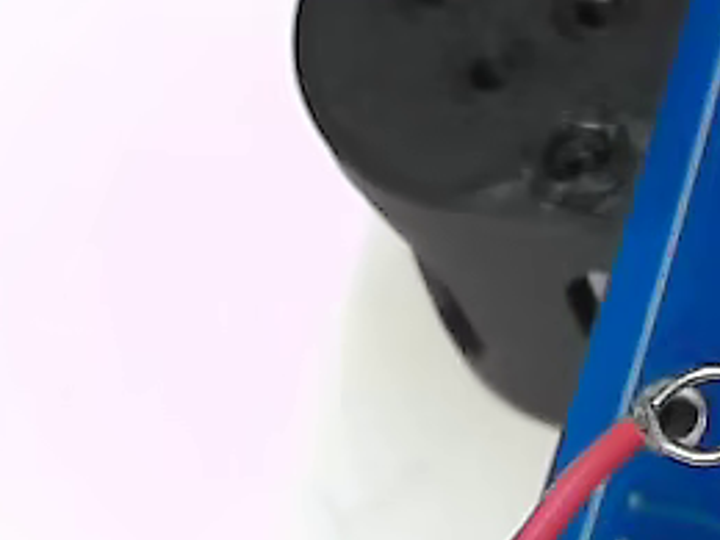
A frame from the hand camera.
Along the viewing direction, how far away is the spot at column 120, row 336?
Roughly 32 cm from the viewpoint.
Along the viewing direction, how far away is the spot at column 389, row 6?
Roughly 24 cm from the viewpoint.
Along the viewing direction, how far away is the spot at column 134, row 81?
Roughly 35 cm from the viewpoint.
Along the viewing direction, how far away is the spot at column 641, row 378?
Roughly 21 cm from the viewpoint.
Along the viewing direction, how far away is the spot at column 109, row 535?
Roughly 31 cm from the viewpoint.
